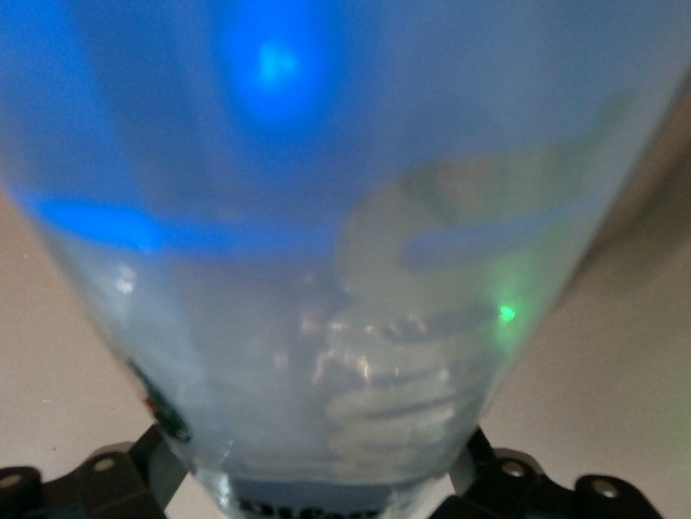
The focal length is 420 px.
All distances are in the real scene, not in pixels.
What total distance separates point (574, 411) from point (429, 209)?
0.413 ft

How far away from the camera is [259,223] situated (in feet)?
0.395

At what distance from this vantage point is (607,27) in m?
0.084

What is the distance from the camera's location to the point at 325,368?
16.2cm

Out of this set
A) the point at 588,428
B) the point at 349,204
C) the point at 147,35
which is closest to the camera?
the point at 147,35

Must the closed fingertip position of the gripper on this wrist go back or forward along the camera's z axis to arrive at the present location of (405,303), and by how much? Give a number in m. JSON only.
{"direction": "back", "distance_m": 0.023}

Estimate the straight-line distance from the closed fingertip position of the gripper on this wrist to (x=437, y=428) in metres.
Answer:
0.058

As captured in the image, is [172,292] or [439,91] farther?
[172,292]

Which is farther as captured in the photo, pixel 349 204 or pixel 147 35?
pixel 349 204

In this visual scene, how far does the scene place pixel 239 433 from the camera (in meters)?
0.162

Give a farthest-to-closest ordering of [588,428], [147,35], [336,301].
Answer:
1. [588,428]
2. [336,301]
3. [147,35]

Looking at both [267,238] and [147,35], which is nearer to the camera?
[147,35]

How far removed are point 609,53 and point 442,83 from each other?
0.114 feet

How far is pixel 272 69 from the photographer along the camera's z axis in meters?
0.090

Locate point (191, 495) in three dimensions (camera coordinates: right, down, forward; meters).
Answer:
(-0.123, 0.182, 0.326)

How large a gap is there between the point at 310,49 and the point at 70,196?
3.24 inches

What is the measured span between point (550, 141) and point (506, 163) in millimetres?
11

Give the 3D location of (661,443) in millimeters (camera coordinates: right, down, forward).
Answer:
(144, 83, 192)

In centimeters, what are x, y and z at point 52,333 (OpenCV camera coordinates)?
(-12.4, 2.9, 17.3)

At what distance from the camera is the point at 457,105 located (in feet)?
0.311

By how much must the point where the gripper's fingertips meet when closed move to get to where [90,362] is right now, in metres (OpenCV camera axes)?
(-0.107, -0.017, 0.024)

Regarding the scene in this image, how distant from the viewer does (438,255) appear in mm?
126

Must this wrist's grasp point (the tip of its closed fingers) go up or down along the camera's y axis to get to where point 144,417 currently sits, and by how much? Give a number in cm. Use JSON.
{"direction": "down", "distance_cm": 2.2}

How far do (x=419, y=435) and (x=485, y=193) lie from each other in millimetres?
122

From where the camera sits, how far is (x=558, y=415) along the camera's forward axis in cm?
18.2

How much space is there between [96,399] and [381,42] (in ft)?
0.731

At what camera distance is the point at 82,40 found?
3.49 inches
